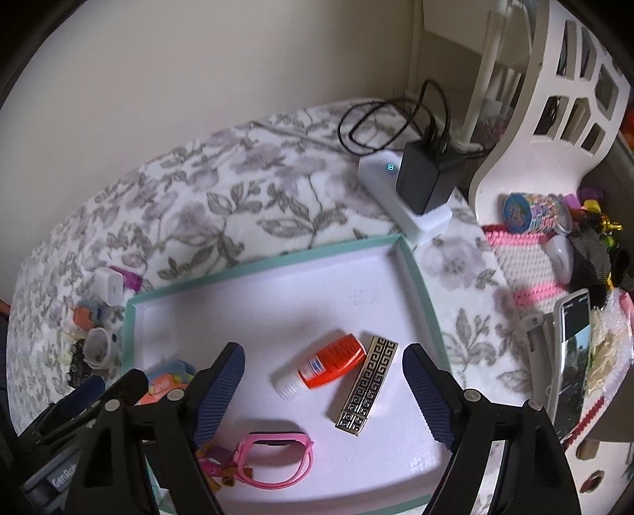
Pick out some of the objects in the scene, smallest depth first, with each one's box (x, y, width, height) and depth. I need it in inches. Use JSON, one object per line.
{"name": "patterned metal lighter", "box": [335, 336, 63, 100], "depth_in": 6.3}
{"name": "black power adapter", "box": [396, 140, 70, 75], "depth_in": 6.8}
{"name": "red glue bottle", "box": [274, 334, 92, 65], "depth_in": 6.9}
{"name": "white tray", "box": [124, 235, 325, 280], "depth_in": 8.5}
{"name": "white power strip", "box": [358, 151, 94, 94], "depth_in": 9.5}

